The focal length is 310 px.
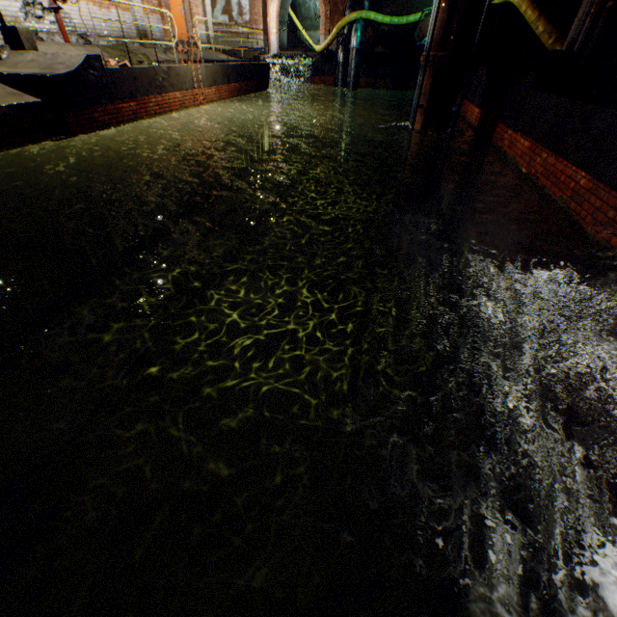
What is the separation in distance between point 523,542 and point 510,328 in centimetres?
314

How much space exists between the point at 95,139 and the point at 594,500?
11307 mm

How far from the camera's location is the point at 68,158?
7352mm

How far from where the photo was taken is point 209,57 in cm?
1433

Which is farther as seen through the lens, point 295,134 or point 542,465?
point 295,134

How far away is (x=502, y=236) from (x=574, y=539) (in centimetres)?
514

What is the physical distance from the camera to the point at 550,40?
34.0 feet

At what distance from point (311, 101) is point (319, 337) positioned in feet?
67.8

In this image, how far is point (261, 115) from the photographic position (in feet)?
57.4

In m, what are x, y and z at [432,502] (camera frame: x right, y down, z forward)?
(1.88, 2.95, 4.69)

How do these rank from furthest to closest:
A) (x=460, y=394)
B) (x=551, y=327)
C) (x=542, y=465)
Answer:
(x=460, y=394)
(x=551, y=327)
(x=542, y=465)

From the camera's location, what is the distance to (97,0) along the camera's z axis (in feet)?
31.1

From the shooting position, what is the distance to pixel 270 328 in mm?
8398

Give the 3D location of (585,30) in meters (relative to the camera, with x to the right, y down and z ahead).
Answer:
(7.58, -7.61, 8.44)

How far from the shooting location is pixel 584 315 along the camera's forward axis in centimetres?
372

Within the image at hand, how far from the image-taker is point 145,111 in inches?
360

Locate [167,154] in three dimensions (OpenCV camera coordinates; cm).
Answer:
(-475, -518, 1038)

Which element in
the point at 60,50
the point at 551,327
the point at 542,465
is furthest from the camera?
the point at 60,50

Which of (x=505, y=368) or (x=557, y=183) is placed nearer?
(x=557, y=183)

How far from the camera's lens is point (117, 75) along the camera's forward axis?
7.96m

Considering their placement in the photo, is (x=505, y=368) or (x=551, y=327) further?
(x=505, y=368)

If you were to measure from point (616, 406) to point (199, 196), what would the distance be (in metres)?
13.4

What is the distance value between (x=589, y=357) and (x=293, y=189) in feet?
50.2
